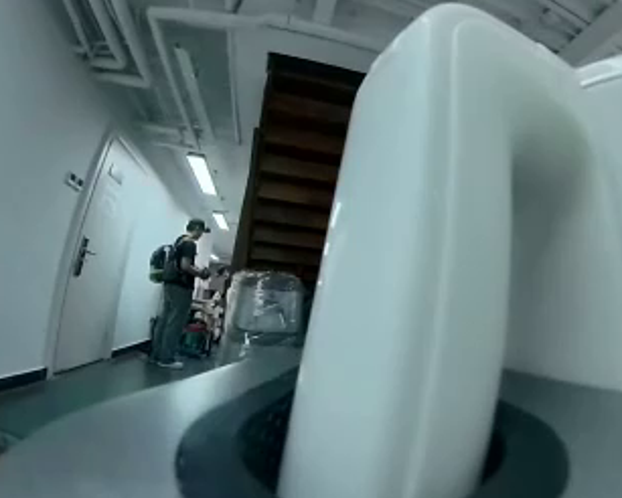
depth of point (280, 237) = 320.6cm
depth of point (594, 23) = 109.9cm
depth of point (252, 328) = 222.6cm
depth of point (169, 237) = 451.8cm
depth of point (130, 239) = 333.9cm
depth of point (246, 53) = 177.3cm
